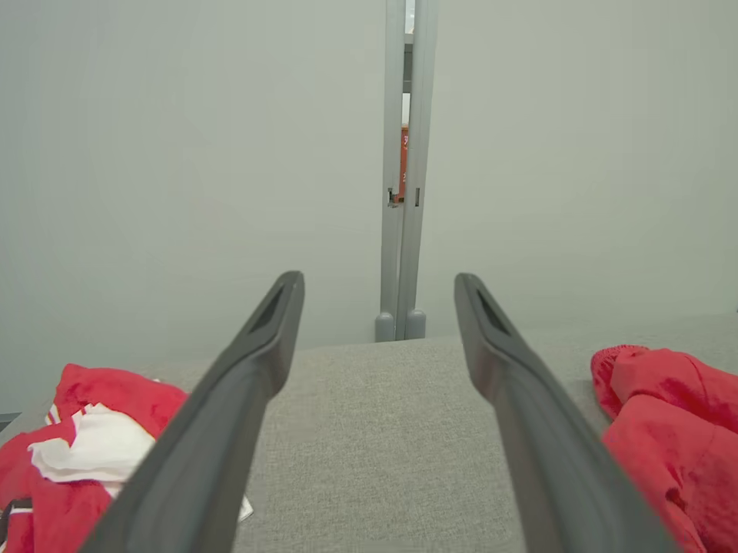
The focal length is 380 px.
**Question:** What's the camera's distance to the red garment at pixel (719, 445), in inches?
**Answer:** About 8.7in.

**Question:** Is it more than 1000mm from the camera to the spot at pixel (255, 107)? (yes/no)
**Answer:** No

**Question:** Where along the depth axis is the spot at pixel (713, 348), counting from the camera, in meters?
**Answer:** Depth: 0.456m.

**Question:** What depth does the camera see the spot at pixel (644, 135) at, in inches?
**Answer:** Depth: 28.3in.

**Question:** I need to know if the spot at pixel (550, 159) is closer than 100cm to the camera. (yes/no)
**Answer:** Yes

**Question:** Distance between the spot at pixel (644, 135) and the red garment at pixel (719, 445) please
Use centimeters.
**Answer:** Around 70.9cm.

